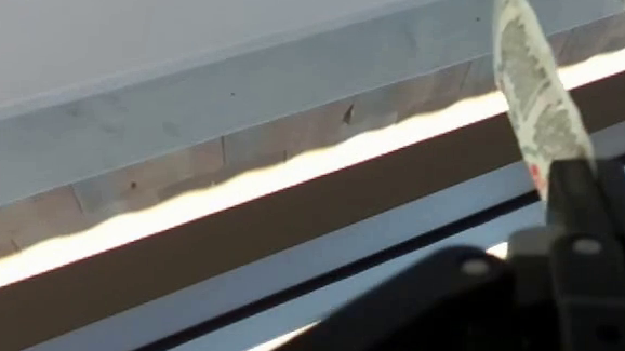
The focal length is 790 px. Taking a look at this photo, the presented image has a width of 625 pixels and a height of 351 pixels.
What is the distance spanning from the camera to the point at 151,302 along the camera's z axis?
1.544 feet

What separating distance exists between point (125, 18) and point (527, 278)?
0.315 m

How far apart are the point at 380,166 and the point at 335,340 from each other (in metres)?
0.425

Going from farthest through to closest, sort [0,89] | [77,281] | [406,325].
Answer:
1. [77,281]
2. [0,89]
3. [406,325]

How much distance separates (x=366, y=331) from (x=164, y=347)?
16.50 inches

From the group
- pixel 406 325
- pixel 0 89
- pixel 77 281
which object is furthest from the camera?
pixel 77 281

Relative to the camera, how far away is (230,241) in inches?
19.38

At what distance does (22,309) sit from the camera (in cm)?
46.6

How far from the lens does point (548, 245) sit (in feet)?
0.421

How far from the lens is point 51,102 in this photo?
42.7cm

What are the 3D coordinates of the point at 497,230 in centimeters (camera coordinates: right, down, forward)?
(13.7, 4.1, 57.5)

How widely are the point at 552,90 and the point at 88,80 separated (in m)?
0.302

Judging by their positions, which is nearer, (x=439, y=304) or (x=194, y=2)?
(x=439, y=304)

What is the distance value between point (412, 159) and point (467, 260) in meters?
0.414

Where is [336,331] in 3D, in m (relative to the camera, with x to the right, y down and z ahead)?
(0.003, 0.021, 0.108)

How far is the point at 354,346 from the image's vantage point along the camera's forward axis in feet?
0.341

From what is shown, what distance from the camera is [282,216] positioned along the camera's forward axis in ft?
1.652

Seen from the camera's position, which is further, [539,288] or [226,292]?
[226,292]

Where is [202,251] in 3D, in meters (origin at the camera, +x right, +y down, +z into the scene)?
(-0.063, 0.044, 0.488)

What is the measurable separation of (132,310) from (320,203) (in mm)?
126

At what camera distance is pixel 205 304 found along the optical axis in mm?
495

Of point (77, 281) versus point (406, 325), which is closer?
point (406, 325)

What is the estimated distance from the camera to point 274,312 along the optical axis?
1.736 feet
